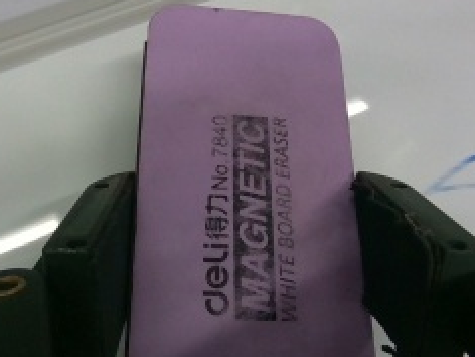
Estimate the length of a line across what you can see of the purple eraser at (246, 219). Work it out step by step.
Actual span ≈ 4.4 cm
Endpoints: (137, 219), (355, 219)
Apparent span = 355 - 137 = 218 px
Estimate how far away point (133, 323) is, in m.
0.078
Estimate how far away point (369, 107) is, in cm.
14.1
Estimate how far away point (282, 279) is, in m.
0.083
